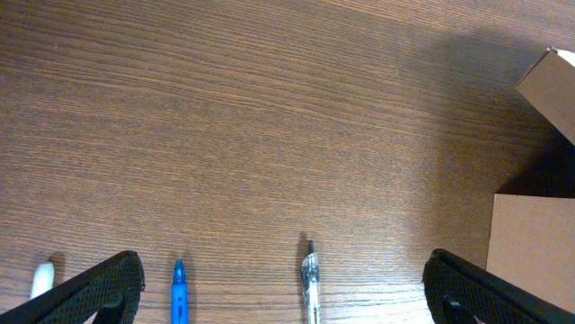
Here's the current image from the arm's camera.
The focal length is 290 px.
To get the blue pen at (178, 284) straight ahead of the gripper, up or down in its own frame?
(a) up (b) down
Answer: (b) down
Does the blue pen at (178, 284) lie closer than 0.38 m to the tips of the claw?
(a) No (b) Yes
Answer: (b) Yes
